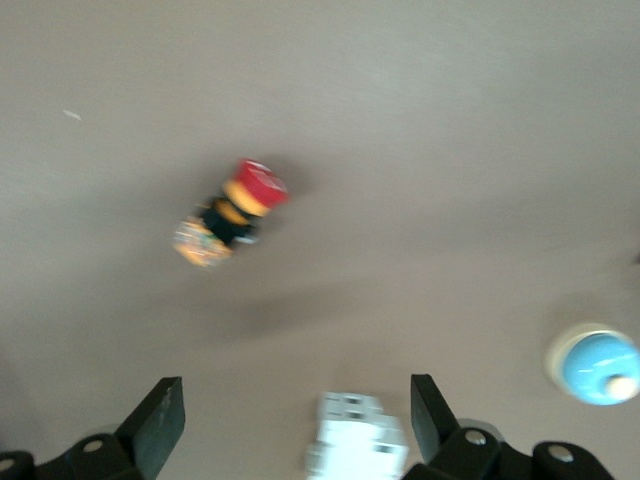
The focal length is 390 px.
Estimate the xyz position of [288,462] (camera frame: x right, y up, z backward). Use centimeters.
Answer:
(-3.1, -20.1, -35.0)

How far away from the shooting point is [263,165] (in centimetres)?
27.8

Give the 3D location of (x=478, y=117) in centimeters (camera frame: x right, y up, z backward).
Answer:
(11.1, 8.8, -27.3)

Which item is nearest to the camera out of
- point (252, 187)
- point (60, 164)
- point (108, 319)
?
point (252, 187)

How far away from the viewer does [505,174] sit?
28.5 centimetres

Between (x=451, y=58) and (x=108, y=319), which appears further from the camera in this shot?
(x=108, y=319)

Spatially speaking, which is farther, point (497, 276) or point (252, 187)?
point (497, 276)

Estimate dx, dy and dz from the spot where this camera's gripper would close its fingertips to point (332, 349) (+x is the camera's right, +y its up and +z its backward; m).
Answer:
(0.019, -0.029, -0.156)

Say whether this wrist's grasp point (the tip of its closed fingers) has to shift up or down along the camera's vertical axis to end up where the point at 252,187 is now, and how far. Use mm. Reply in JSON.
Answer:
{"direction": "up", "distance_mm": 95}

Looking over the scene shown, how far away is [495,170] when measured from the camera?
28.4cm

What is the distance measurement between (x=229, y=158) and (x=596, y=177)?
0.27m

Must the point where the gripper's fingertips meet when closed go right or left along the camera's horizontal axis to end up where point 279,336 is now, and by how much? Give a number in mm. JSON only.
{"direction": "left", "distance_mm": 24}

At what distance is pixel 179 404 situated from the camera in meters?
0.15

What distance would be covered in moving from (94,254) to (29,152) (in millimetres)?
83

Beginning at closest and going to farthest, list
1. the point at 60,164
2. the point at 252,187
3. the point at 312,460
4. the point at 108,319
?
the point at 252,187 → the point at 60,164 → the point at 108,319 → the point at 312,460

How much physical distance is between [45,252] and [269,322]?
0.583 feet

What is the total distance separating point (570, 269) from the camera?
1.010 feet

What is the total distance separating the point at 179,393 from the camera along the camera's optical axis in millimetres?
146

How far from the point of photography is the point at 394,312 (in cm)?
31.3

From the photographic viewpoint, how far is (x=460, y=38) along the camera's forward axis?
0.26m

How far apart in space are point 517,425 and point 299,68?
1.162 ft

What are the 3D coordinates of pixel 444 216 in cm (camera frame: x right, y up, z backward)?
(9.2, 1.9, -29.2)

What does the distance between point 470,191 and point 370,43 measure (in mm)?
127

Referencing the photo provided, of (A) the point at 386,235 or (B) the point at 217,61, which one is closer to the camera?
(B) the point at 217,61

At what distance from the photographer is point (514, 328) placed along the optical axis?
32.1cm

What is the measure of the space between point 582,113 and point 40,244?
0.41 meters

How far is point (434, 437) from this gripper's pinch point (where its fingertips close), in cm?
6.5
